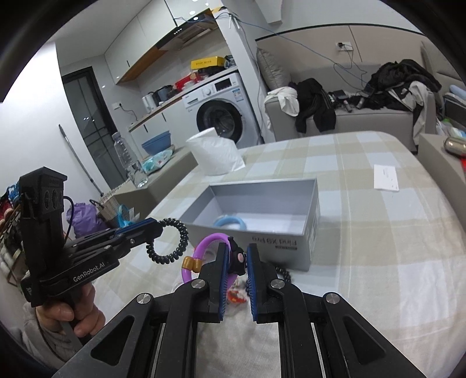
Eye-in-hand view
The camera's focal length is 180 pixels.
Tell me the distance from the camera to the box @ (x=214, y=60). Reply in plain English.
=> The depth at the box @ (x=214, y=60) is 120.3 centimeters.
How wide does the white paper @ (x=217, y=155) measure? Reply in plain English.
=> Measured across, the white paper @ (x=217, y=155) comes to 12.4 centimeters.
Report the depth value at the white card. Reply in plain English.
=> The white card sits 23.8 centimeters from the camera.
